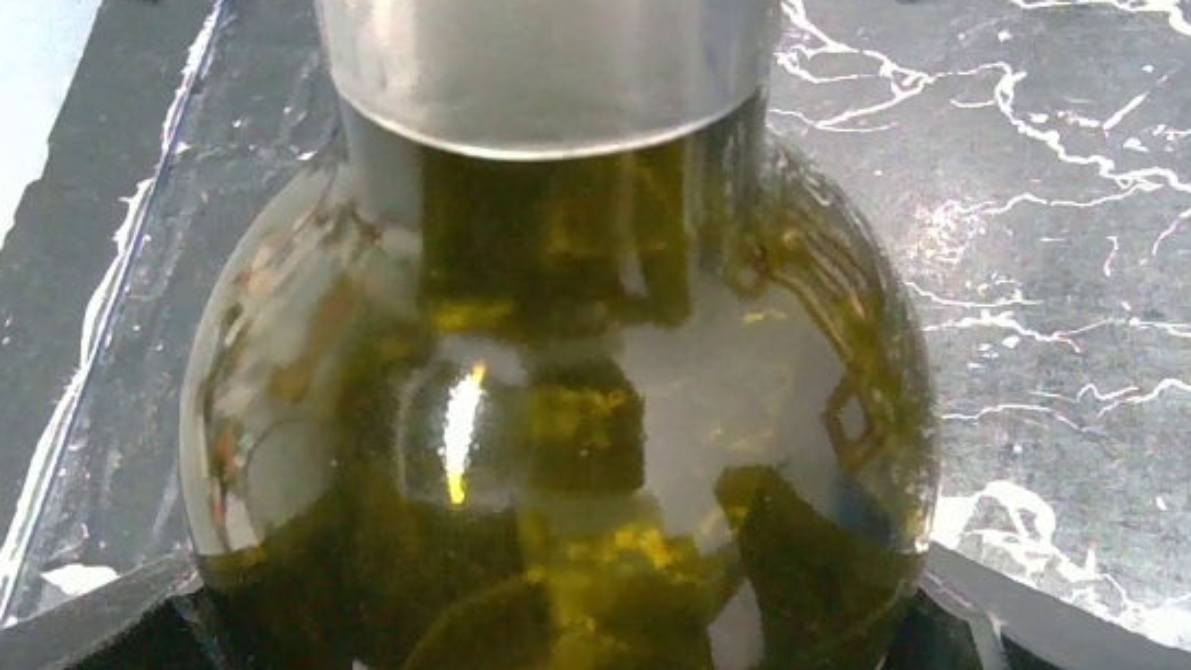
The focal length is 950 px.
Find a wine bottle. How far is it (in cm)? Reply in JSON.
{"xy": [557, 414], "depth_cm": 7.6}
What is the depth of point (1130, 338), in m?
0.276
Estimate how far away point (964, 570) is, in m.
0.102
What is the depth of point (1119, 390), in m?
0.271
